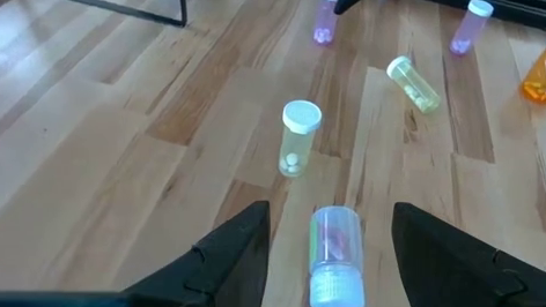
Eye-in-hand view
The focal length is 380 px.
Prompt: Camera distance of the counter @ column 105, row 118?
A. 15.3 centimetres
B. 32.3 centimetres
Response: B

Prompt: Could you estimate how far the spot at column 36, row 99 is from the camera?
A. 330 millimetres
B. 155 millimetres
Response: A

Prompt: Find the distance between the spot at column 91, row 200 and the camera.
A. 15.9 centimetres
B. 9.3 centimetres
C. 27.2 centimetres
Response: C

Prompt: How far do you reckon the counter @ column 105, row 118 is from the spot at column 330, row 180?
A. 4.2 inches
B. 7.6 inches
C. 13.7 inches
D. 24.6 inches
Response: B

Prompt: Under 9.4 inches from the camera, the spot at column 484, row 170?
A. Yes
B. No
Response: B

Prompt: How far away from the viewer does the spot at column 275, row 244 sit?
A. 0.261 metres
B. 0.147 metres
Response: A

